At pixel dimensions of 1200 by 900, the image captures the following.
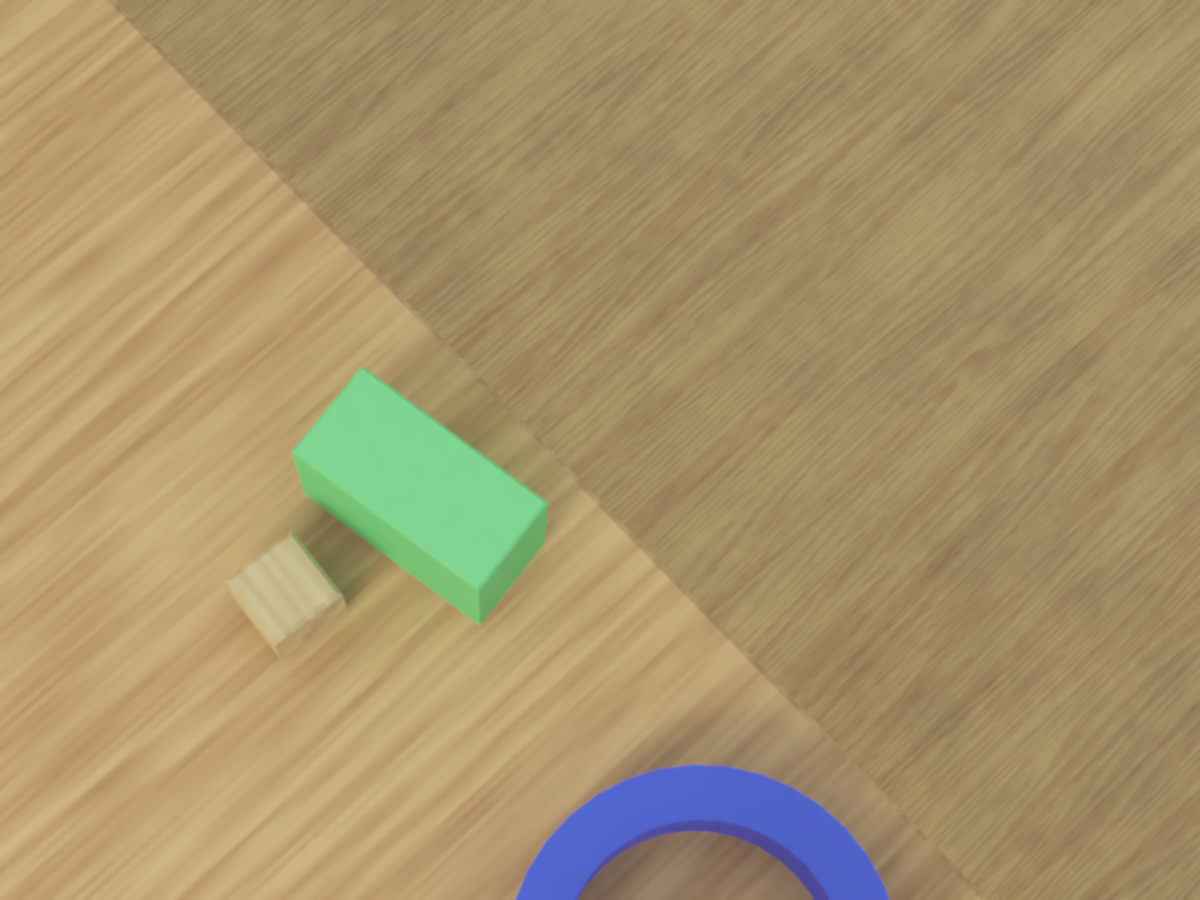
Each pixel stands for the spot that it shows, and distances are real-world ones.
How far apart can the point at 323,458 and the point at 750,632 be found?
0.706 m

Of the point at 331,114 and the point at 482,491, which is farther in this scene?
the point at 331,114

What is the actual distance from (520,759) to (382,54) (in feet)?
2.687

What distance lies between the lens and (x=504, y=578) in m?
0.654

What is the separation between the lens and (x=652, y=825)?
63.3 cm

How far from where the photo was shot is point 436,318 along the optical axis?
1.361 m

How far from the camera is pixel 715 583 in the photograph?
132.3cm

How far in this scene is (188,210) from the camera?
703 millimetres

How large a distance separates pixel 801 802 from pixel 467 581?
109 mm

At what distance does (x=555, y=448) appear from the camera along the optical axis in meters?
1.342

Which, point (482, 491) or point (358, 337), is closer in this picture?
point (482, 491)

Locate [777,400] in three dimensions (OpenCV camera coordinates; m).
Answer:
(0.102, -0.028, 1.355)

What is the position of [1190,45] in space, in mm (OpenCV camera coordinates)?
(358, -246, 1429)

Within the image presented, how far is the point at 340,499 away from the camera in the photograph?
64.8 centimetres

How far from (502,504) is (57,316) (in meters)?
0.155

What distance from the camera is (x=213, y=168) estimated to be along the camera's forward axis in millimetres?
707

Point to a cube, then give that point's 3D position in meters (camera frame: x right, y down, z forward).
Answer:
(286, 595), at (-0.086, 0.040, 0.648)

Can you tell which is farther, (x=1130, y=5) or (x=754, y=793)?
(x=1130, y=5)
